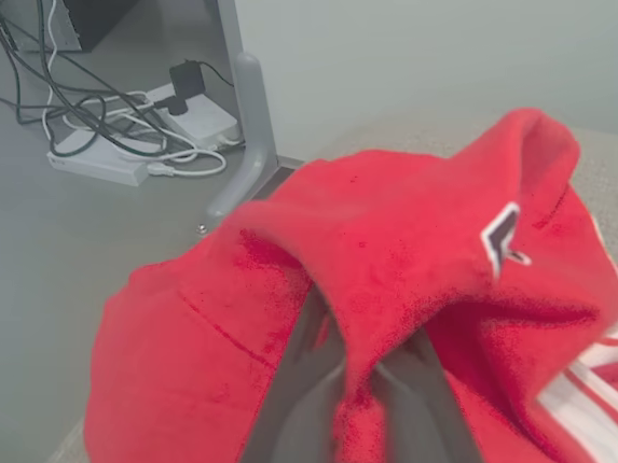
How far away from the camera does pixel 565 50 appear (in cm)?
54.1

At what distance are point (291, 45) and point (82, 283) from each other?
19.31 inches

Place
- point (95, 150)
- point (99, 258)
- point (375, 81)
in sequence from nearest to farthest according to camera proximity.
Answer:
point (375, 81) < point (99, 258) < point (95, 150)

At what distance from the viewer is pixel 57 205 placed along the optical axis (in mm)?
1011

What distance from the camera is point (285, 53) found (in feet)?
2.352

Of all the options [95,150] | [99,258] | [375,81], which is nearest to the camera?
[375,81]

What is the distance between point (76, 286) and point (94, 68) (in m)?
0.717

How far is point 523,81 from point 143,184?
71.1 centimetres

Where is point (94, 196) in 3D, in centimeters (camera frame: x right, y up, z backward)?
(-39.1, 6.4, -101.9)

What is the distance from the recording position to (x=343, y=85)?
70.4cm

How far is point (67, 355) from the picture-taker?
764 millimetres

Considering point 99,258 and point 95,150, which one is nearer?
point 99,258

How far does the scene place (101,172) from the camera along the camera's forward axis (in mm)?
1052

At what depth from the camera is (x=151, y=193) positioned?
3.303 ft

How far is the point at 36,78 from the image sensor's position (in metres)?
1.358

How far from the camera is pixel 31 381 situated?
74.3 centimetres

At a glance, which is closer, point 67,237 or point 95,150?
point 67,237

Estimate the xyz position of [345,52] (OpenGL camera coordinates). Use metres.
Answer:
(0.047, 0.226, -0.670)

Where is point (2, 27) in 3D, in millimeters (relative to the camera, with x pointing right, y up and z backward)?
(-690, 463, -1267)

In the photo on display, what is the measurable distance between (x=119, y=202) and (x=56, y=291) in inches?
8.13

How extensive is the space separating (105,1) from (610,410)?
1.591m

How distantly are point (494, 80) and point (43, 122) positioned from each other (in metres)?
0.948
